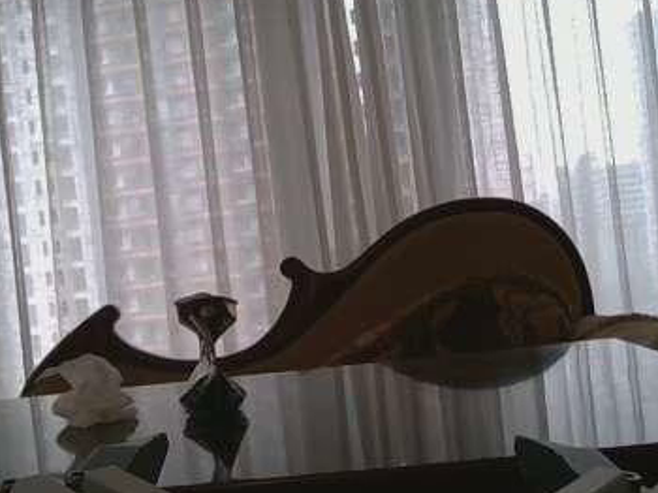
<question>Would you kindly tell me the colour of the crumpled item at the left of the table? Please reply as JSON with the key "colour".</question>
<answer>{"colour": "white"}</answer>
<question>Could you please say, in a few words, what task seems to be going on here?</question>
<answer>Possibly handling or tidying tabletop items</answer>
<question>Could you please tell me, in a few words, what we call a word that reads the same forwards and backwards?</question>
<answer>A palindrome</answer>
<question>Depth reading at the point at (269, 57)? Write numbers in words.</question>
<answer>two hundred seventy-two centimetres</answer>
<question>What's nearer the camera in this picture, the point at (625, 15) or the white lumps near (93, 390)?</question>
<answer>the white lumps near (93, 390)</answer>
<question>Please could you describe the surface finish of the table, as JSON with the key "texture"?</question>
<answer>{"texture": "smooth, glossy and reflective"}</answer>
